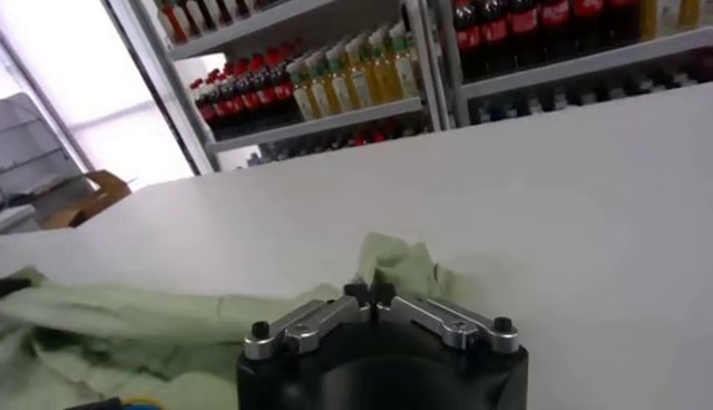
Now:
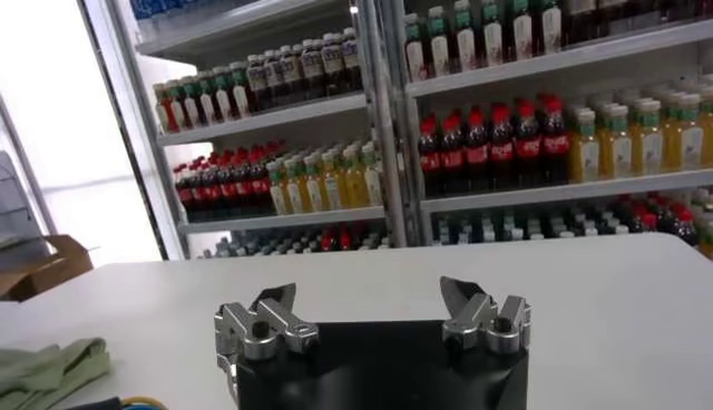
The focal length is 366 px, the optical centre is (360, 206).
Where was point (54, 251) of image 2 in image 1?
[97, 187]
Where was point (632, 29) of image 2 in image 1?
out of view
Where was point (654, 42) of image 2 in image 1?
out of view
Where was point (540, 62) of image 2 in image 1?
out of view
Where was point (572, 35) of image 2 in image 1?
out of view
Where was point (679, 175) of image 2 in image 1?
out of view
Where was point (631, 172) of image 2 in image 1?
out of view
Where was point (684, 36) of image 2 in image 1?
out of view
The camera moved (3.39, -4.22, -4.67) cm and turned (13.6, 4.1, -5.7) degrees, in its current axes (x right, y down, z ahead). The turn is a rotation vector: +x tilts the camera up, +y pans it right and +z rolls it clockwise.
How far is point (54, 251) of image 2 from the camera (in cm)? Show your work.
Match in image 1: (97, 187)
Lens distortion: small
Without the rotation = (97, 187) rotated by (-13.6, -4.1, 5.7) degrees = (52, 247)
Shift in y = 247 - 251 = -4 px, too small to triangulate
Depth by eye ≈ 219.1 cm
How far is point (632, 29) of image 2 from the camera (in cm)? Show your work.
Match in image 1: out of view, so can't triangulate
Depth by eye ≈ 86.7 cm
